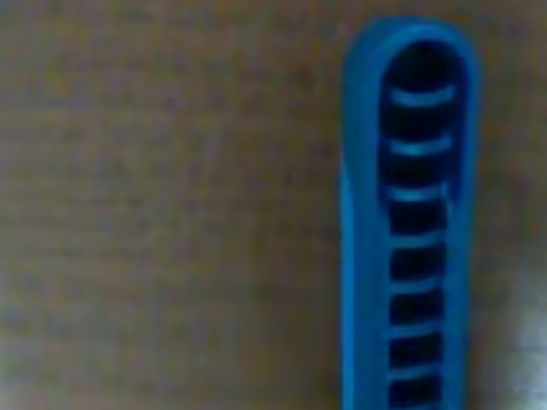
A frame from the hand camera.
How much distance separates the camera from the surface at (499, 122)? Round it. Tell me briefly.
Around 3 inches.
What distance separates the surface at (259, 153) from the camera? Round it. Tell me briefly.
Somewhere near 3 inches.
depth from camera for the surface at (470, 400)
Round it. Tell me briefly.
Maybe 4 inches.
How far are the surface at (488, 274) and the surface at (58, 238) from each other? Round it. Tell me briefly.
Roughly 2 inches.
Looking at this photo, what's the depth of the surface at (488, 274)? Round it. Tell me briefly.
About 3 inches.
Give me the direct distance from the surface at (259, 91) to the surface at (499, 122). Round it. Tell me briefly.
1 inch
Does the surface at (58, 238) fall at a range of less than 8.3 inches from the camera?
Yes.
